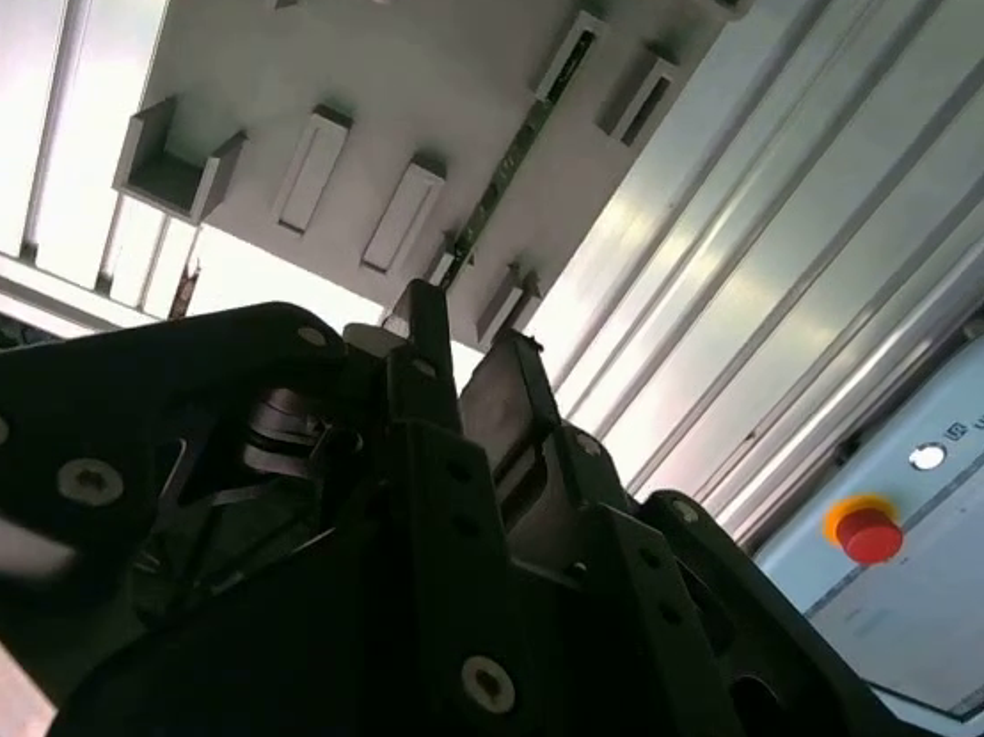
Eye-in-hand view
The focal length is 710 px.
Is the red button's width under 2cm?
No.
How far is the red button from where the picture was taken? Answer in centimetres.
About 36.5cm.
